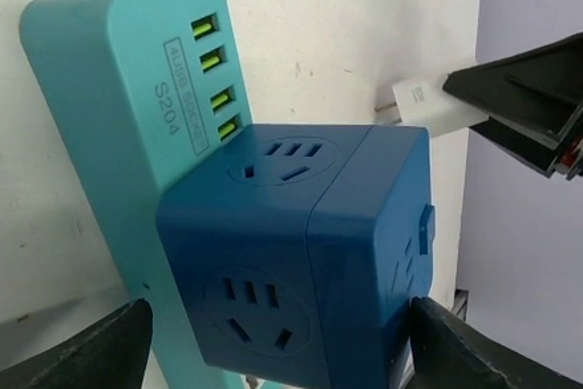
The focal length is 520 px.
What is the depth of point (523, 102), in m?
0.298
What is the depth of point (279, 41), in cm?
24.0
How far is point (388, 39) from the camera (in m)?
0.366
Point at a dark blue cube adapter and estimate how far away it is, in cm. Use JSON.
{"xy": [298, 234], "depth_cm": 11.5}
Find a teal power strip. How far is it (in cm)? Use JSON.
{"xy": [133, 55], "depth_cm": 12.5}
